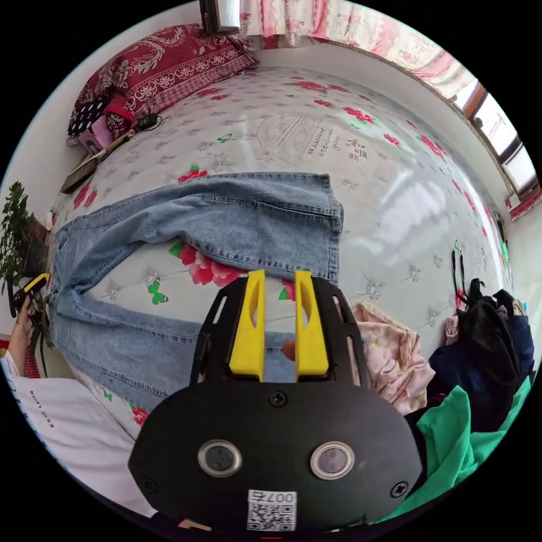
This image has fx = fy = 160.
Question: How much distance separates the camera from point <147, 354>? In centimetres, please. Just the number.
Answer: 32.4

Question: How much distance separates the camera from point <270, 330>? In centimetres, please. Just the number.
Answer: 34.1

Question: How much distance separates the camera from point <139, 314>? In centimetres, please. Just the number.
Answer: 34.7

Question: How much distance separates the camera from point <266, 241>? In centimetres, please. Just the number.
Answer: 37.4

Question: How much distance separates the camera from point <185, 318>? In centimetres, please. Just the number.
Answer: 35.0

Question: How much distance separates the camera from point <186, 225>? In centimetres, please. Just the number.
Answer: 36.0

